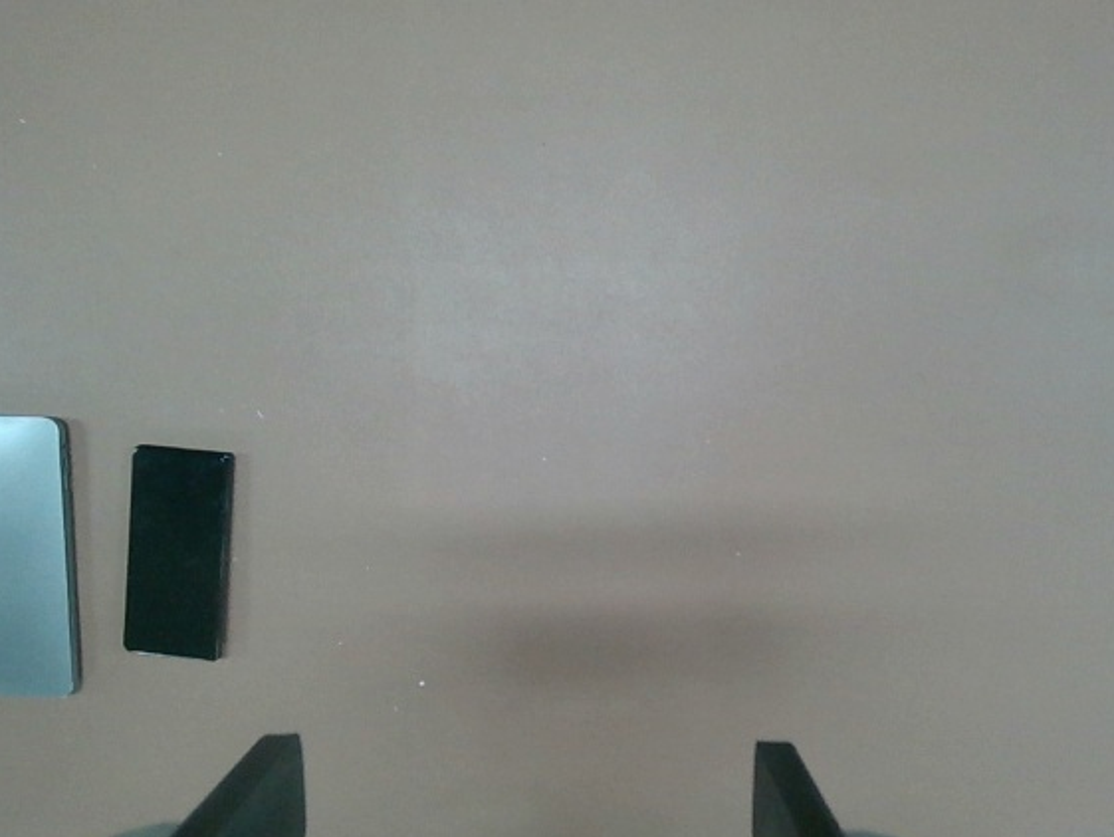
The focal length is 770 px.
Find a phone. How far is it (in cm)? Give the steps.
Location: (177, 550)
Opposite edges: (174, 656), (184, 448)
Size in pixels = √((184 − 174)² + (656 − 448)²) = 208 px
Actual size ≈ 15.7 cm
Depth = focal length × actual size ÷ size in pixels = 770 × 15.7 ÷ 208 = 58.1 cm
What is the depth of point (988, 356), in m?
0.553
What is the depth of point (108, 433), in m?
0.562
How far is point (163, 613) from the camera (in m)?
0.569
